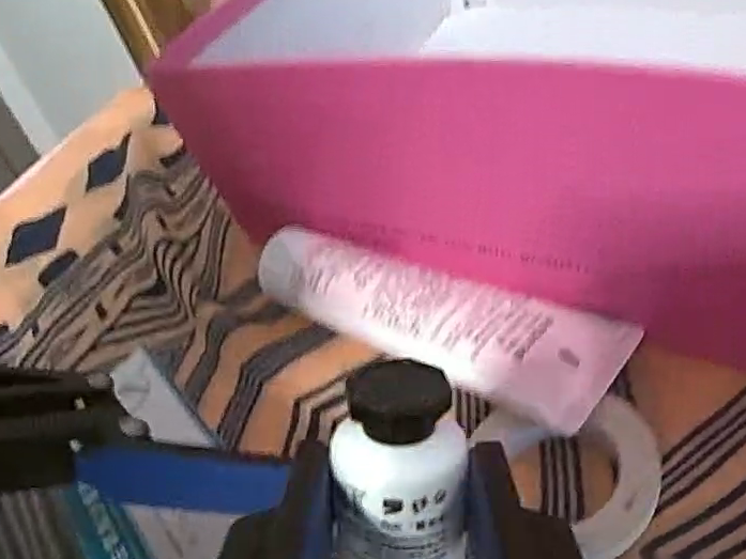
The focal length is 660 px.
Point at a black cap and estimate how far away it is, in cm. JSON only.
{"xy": [396, 400], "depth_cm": 10.3}
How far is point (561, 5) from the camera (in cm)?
38.6
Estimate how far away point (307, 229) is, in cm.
28.5
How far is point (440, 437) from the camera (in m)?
0.11
